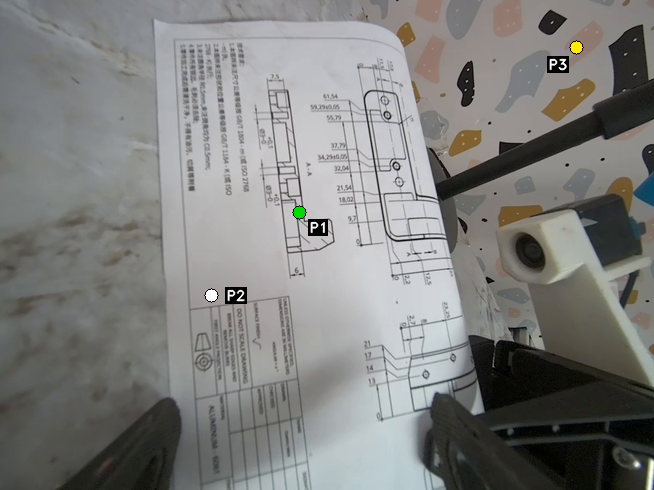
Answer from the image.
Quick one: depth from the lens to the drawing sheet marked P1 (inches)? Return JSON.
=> {"value_in": 4.7}
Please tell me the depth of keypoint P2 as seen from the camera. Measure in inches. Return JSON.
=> {"value_in": 4.0}
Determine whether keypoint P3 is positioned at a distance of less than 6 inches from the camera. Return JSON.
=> {"value": false}
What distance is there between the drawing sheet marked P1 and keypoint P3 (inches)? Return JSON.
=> {"value_in": 14.3}
